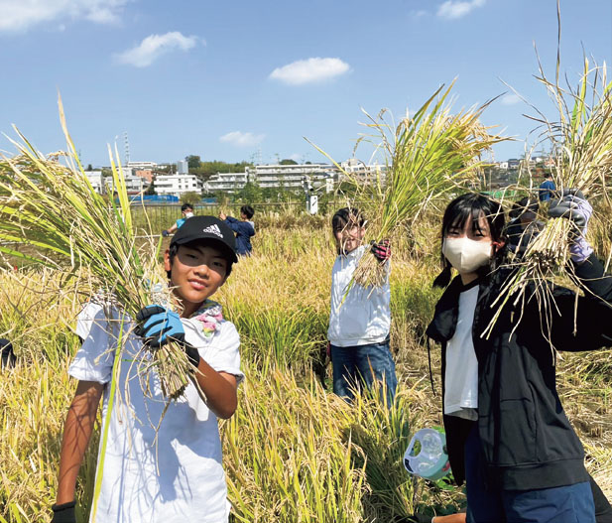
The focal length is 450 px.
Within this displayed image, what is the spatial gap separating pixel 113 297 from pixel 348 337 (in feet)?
6.13

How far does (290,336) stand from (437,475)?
2097 mm

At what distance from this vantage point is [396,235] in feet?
9.25

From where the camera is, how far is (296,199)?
1298cm

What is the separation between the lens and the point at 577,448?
135 centimetres

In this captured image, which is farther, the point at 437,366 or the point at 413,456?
the point at 437,366

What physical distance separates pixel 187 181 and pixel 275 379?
265 ft

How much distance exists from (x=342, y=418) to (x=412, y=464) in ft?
1.42

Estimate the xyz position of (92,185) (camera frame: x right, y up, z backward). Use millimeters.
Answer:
(-621, 222, -1313)

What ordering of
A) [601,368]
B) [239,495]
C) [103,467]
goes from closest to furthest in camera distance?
1. [103,467]
2. [239,495]
3. [601,368]

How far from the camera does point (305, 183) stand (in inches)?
428

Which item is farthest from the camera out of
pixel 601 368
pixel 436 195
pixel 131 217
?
pixel 601 368

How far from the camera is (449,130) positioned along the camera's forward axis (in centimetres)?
256

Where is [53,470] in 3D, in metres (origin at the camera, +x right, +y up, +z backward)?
(-1.04, -0.86, -1.86)

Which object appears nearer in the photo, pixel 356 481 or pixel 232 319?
pixel 356 481

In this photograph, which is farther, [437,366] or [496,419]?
[437,366]

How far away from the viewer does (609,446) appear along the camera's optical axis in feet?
9.27

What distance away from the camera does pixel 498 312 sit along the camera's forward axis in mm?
1291

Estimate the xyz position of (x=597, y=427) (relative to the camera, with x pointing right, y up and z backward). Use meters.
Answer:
(1.92, -1.09, -2.97)

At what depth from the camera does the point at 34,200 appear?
1.22 m

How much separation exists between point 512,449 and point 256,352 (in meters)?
2.58

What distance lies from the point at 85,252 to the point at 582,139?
5.05 ft

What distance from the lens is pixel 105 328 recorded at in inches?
49.7
